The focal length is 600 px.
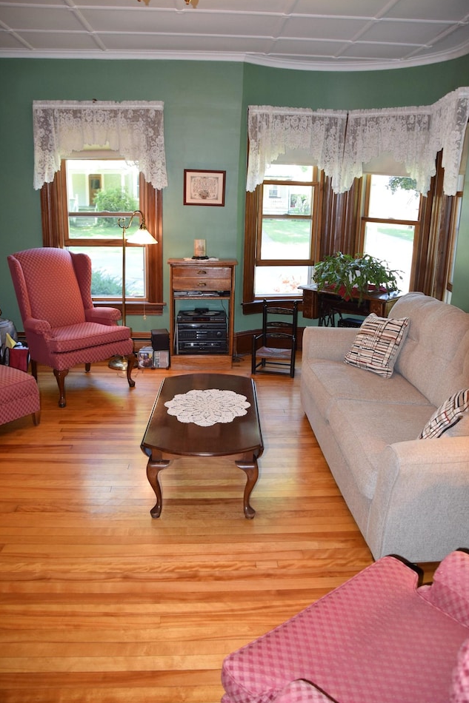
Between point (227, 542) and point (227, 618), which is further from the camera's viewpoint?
point (227, 542)

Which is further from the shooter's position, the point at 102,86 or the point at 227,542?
the point at 102,86

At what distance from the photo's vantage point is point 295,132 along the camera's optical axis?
5.91m

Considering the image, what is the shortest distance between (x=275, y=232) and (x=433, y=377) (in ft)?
10.5

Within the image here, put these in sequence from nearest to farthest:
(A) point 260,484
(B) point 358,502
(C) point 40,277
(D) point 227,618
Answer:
(D) point 227,618 < (B) point 358,502 < (A) point 260,484 < (C) point 40,277

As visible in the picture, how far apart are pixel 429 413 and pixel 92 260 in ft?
13.1

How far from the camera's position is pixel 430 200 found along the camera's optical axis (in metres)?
5.69

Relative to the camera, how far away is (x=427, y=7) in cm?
410

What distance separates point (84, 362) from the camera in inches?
197

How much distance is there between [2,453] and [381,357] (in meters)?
2.58

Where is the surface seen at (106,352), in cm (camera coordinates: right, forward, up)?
(-107, 502, -1)

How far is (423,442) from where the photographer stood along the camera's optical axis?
255cm

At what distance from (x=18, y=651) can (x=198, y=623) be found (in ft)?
2.24

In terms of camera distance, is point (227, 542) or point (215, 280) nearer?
point (227, 542)

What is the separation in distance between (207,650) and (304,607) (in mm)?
474

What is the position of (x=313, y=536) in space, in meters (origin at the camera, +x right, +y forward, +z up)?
(0.40, 3.04, -0.93)

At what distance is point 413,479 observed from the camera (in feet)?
8.12

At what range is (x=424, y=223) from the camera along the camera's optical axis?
228 inches

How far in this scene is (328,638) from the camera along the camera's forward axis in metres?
1.73

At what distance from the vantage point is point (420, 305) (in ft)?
13.7

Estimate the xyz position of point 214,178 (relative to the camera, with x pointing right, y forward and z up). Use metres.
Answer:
(-0.20, 5.89, 1.69)

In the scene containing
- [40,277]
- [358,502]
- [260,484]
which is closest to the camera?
[358,502]

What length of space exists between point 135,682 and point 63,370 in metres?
2.97
